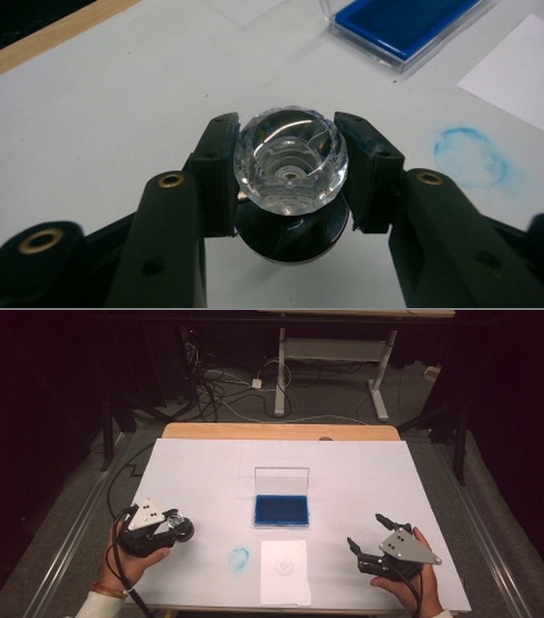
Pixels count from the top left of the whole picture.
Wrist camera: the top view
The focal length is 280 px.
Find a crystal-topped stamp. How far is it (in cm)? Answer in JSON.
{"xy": [290, 168], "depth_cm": 9.7}
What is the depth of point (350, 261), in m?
0.17
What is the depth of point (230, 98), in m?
0.25
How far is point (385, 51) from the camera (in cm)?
23.9
